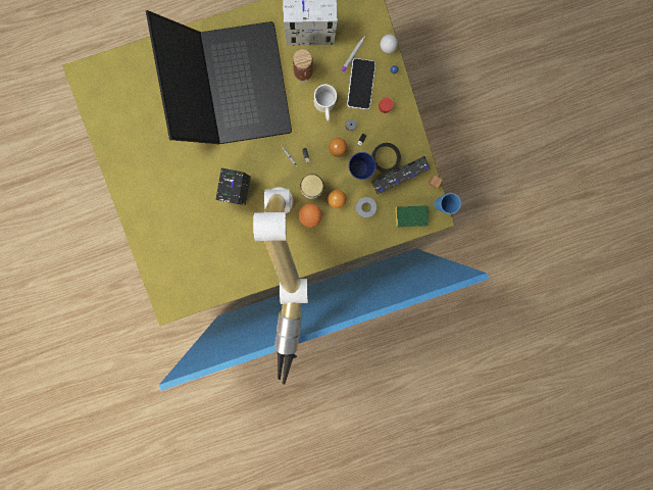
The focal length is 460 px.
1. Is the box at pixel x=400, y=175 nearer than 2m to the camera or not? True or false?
True.
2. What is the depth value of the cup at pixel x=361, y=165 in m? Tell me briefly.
Maybe 1.52m.
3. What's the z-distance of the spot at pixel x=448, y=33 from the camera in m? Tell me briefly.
About 2.27m.
